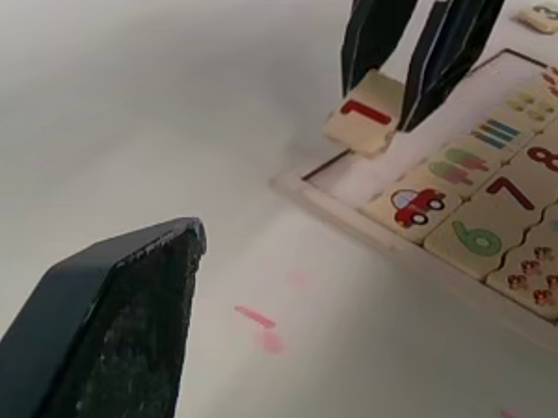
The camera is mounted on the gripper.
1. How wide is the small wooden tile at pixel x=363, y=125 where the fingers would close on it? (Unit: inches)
0.9 in
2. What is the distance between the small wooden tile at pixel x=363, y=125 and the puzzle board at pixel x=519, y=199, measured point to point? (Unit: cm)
7.3 cm
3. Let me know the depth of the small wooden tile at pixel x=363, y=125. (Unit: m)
0.297 m
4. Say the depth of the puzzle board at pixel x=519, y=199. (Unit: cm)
30.9 cm
